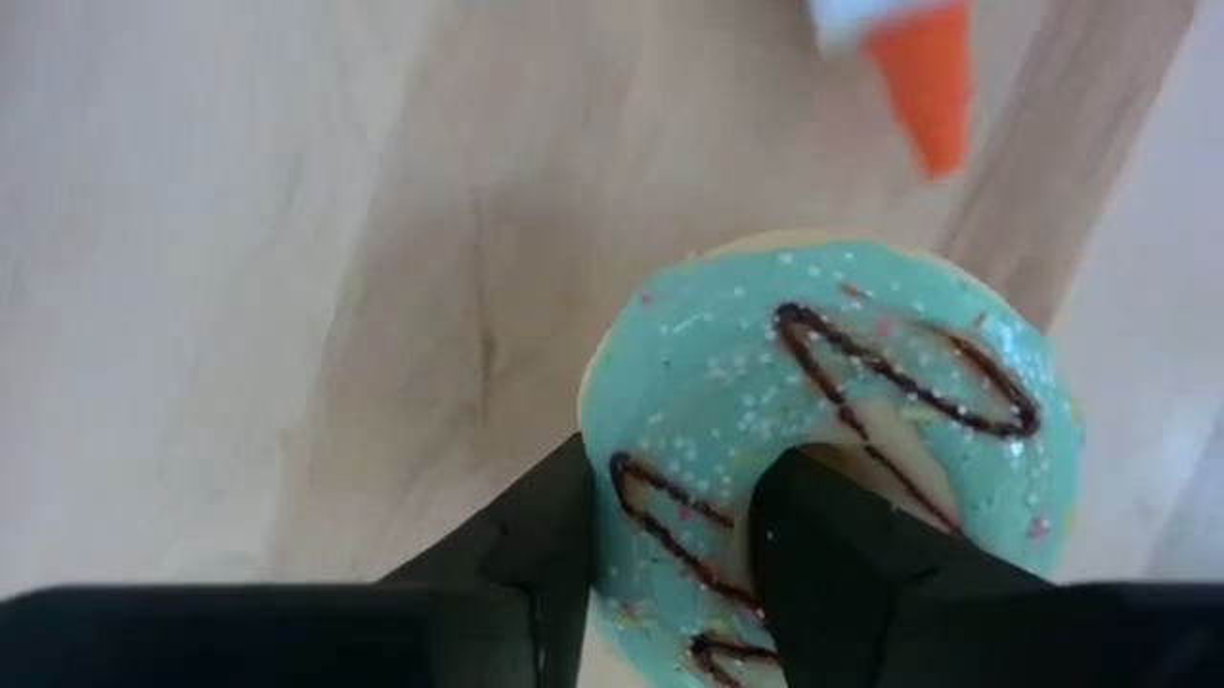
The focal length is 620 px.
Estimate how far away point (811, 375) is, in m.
0.080
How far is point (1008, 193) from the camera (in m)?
0.121
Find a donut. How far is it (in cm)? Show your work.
Pixel: (800, 341)
Endpoints: (597, 530), (1044, 340)
Span in pixels = √((1044 - 597)² + (530 - 340)²) = 486 px
Actual span ≈ 6.6 cm
Distance from the camera = focal length × actual span / span in pixels = 620 × 6.6 / 486 = 8.4 cm
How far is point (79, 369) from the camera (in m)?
0.114
